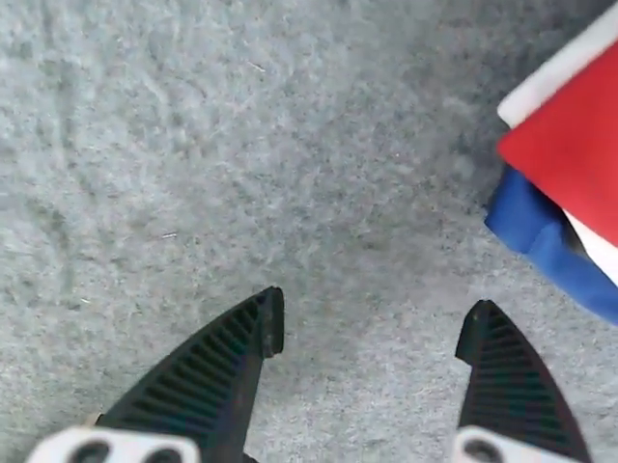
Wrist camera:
Input: Work out how far the red shirt @ (570,145) is from the camera's viewpoint.
a) 0.131 m
b) 0.269 m
Output: a)
Input: what depth is the blue shirt @ (550,253) at
a) 0.364 m
b) 0.042 m
c) 0.177 m
d) 0.086 m
Output: c)
Input: Depth-wise, the spot at (98,240) or the spot at (491,35): which comes first?
a) the spot at (491,35)
b) the spot at (98,240)
Output: a)
Input: The spot at (548,268) is less than 0.3 m from camera, true?
a) Yes
b) No
Output: a)
Input: Give the depth of the spot at (445,196) relative to the camera.
a) 0.329 m
b) 0.197 m
Output: b)
Input: In the actual world, the spot at (491,35) is how far from the red shirt @ (570,145)?
a) 0.095 m
b) 0.061 m
c) 0.147 m
Output: b)
Input: I'm checking: the spot at (362,218) further than 0.08 m from the camera?
a) No
b) Yes
Output: b)
